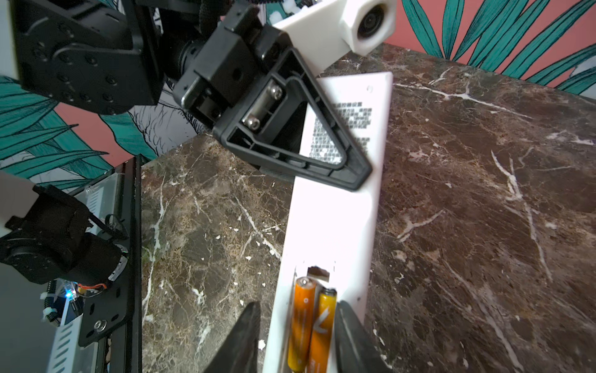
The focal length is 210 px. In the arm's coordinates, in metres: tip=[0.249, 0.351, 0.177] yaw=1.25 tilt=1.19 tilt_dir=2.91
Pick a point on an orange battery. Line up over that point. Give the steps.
Orange battery: pixel (301, 330)
Going straight down, the gripper lands at: (297, 318)
Gap right in the image ≈ 0.000 m
Gap up in the image ≈ -0.004 m
Image right, in the arm's axes = (cos(yaw), sin(yaw)) = (cos(1.25), sin(1.25)) = (0.315, 0.949)
Image up, in the arm's axes = (-sin(yaw), cos(yaw)) = (-0.949, 0.315)
Move = gap right * image right + gap up * image up = 0.000 * (0.315, 0.949) + (-0.004) * (-0.949, 0.315) = (0.004, -0.001) m
Goal = tip + move = (0.249, 0.351) + (0.004, -0.001) = (0.253, 0.350) m
Distance to move = sqrt(0.004^2 + (-0.001)^2) = 0.004 m
Lined up before moving (within 0.02 m)? 0.004 < 0.02, so yes
